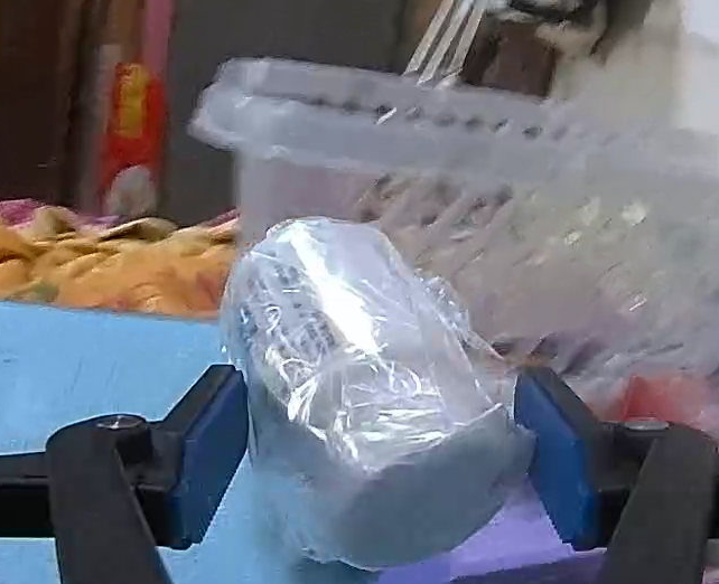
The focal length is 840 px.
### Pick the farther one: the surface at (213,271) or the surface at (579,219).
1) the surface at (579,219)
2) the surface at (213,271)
2

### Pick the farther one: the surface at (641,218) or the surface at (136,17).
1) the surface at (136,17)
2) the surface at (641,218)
1

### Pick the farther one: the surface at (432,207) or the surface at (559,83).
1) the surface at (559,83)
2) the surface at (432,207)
1

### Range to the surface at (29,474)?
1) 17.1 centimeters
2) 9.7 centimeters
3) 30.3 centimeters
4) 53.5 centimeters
2

